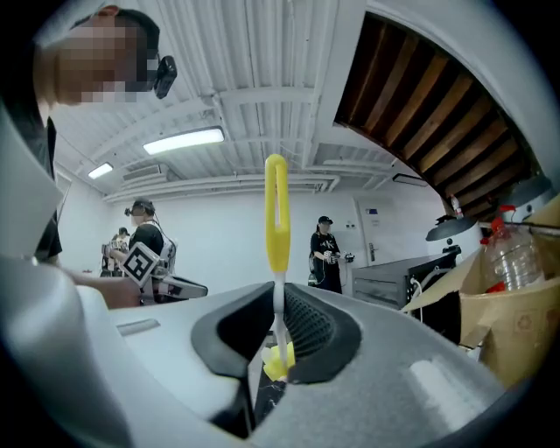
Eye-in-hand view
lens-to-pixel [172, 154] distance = 175 centimeters
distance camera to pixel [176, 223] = 225 centimeters
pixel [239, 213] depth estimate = 233 centimeters
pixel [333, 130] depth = 135 centimeters
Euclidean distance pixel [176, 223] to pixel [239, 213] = 135 centimeters
